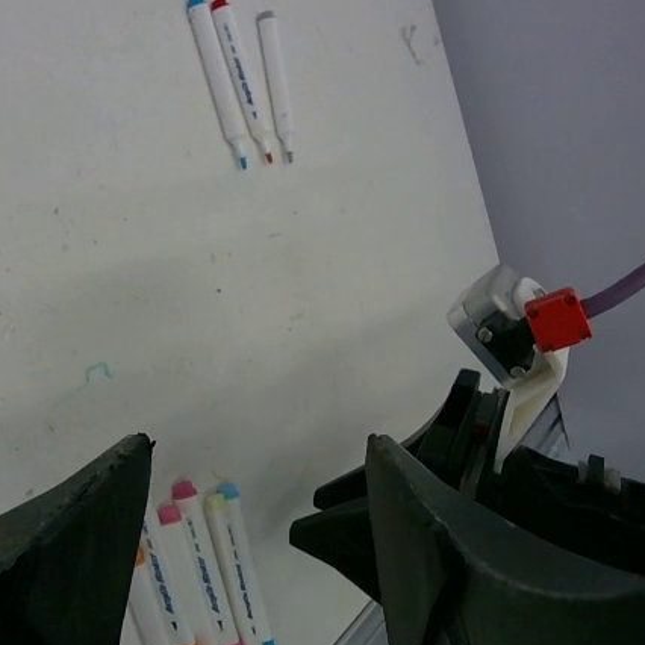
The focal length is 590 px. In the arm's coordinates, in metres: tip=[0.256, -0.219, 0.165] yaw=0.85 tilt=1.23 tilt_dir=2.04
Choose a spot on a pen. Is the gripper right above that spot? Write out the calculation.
Pen: pixel (226, 106)
Spot straight below the gripper: (6, 454)
Error right in the image ~ 0.114 m
Error up in the image ~ 0.225 m
Image right, in the arm's axes = (cos(yaw), sin(yaw)) = (cos(0.85), sin(0.85)) = (0.660, 0.751)
Image up, in the arm's axes = (-sin(yaw), cos(yaw)) = (-0.751, 0.660)
Move = error right * image right + error up * image up = 0.114 * (0.660, 0.751) + 0.225 * (-0.751, 0.660) = (-0.094, 0.234) m
Target = tip + move = (0.256, -0.219) + (-0.094, 0.234) = (0.162, 0.015) m
Distance to move = sqrt((-0.094)**2 + 0.234**2) = 0.252 m
Lined up (within 0.02 m)? 0.252 >= 0.02, so no
